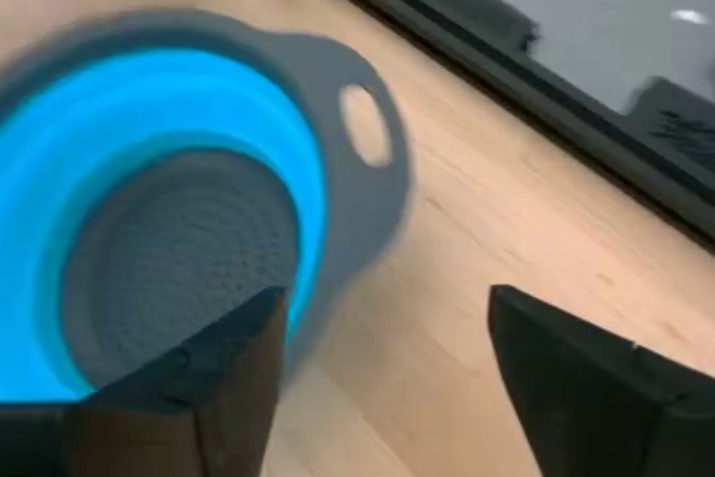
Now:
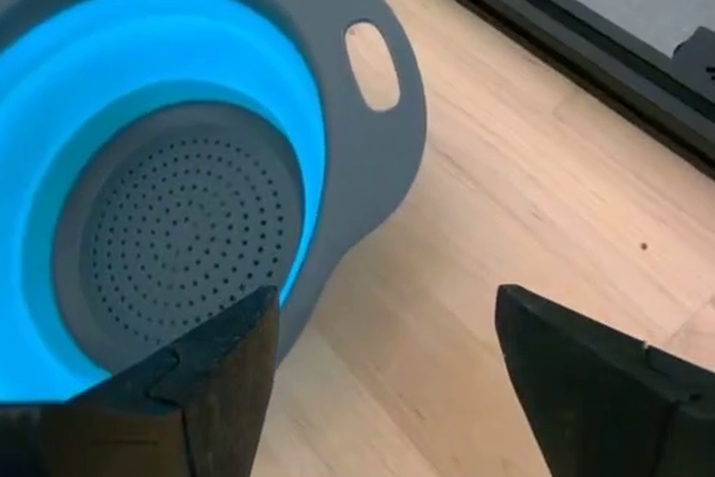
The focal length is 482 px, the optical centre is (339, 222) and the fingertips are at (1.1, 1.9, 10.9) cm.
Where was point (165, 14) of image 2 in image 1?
[177, 72]
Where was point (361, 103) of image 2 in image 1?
[354, 153]
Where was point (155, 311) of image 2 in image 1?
[156, 339]
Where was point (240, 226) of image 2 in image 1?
[241, 264]
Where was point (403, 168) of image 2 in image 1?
[392, 210]
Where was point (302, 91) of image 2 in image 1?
[300, 142]
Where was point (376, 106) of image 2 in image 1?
[367, 155]
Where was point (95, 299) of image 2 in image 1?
[100, 327]
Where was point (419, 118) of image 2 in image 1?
[406, 169]
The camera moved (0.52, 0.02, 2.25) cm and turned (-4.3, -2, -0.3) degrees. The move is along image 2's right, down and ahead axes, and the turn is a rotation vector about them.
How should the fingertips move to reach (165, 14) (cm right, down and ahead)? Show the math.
Same point in image 1: (177, 72)
Lens distortion: small
With the camera's turn undone = (177, 72) rotated by (4.3, 2, 0.3) degrees = (192, 32)
Parallax in x = 192 - 165 = 27 px
Pixels from centre = 192 - 339 = -147 px
Depth = (focal length * move right - pixels from centre * move ahead) / parallax = (482 * 0.52 - (-147) * 2.25) / 27 = (250.64 - (-330.75)) / 27 = 581.39 / 27 = 21.5 cm
Right of the camera = (x - centre x) * depth / focal length = (165 - 339) * 21.5 / 482 = -7.8 cm
Down from the camera = (y - centre y) * depth / focal length = (14 - 222) * 21.5 / 482 = -9.3 cm
From the fingertips = (right, down, depth) - fingertips = (-7.8, -9.3, 21.5) - (1.1, 1.9, 10.9) = (-8.9, -11.2, 10.6) cm
Is that point where the fingertips would close? no
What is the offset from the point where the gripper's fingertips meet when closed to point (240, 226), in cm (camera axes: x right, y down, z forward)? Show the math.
Same point in image 1: (241, 264)
Lens distortion: small
With the camera's turn undone = (241, 264) rotated by (4.3, 2, 0.3) degrees = (259, 227)
Parallax in x = 259 - 240 = 19 px
Pixels from centre = 259 - 339 = -80 px
Depth = (focal length * move right - pixels from centre * move ahead) / parallax = (482 * 0.52 - (-80) * 2.25) / 19 = (250.64 - (-180)) / 19 = 430.64 / 19 = 22.7 cm
Right of the camera = (x - centre x) * depth / focal length = (240 - 339) * 22.7 / 482 = -4.7 cm
Down from the camera = (y - centre y) * depth / focal length = (226 - 222) * 22.7 / 482 = 0.2 cm
From the fingertips = (right, down, depth) - fingertips = (-4.7, 0.2, 22.7) - (1.1, 1.9, 10.9) = (-5.8, -1.7, 11.8) cm
Is that point where the fingertips would close? no
